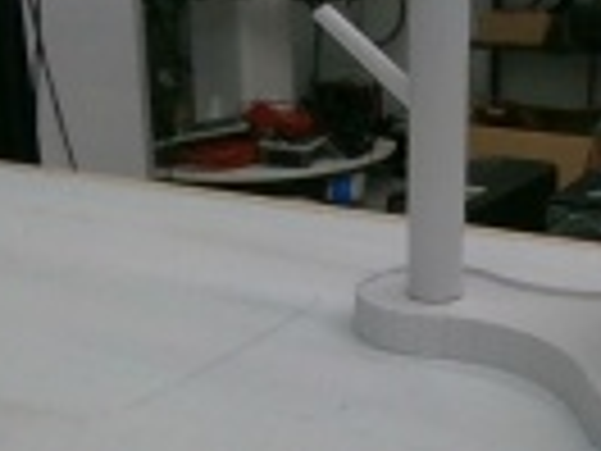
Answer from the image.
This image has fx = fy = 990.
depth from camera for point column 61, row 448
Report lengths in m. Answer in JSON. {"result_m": 0.28}
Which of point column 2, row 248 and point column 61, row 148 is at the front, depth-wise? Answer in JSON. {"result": "point column 2, row 248"}
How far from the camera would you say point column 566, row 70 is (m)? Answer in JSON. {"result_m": 3.23}
